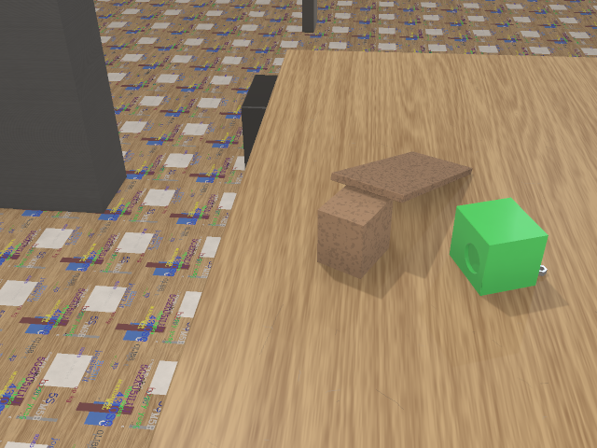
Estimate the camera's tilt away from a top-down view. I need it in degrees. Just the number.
55
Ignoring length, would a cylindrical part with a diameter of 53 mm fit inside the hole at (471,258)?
no
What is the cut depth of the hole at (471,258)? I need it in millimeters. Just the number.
4
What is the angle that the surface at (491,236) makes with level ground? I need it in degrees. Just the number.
0
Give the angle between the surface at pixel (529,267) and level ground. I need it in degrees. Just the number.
90
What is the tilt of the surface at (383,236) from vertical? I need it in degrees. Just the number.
0
